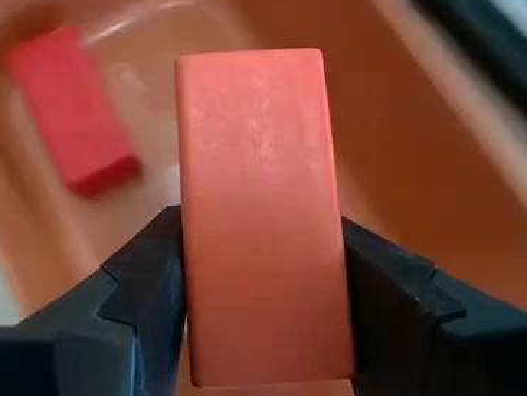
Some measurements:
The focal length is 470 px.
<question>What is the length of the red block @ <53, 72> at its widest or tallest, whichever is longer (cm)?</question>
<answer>6.8 cm</answer>
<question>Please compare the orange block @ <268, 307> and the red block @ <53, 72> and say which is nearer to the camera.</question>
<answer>the orange block</answer>
